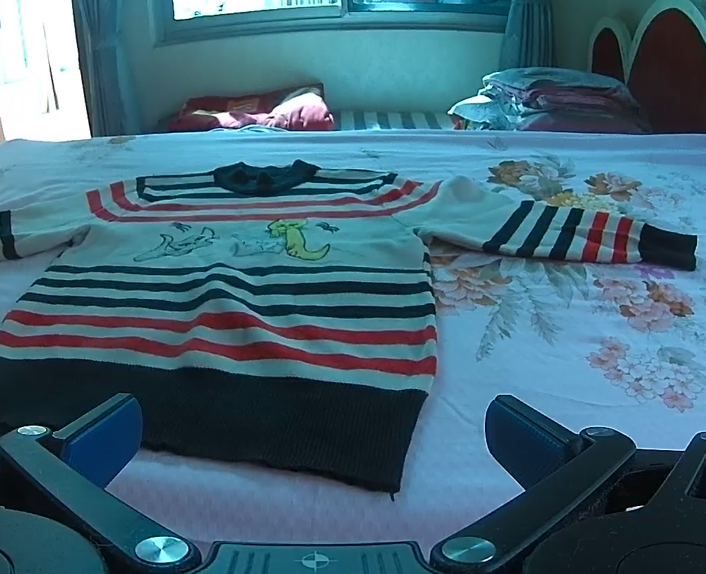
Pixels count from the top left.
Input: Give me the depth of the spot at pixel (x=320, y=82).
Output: About 2195 mm from the camera.
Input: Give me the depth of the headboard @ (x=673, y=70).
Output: About 1410 mm from the camera.
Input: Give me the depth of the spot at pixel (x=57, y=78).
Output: About 3341 mm from the camera.
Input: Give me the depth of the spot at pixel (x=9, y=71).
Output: About 3153 mm from the camera.
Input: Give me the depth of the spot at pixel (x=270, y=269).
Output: About 541 mm from the camera.
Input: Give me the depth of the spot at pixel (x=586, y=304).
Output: About 483 mm from the camera.
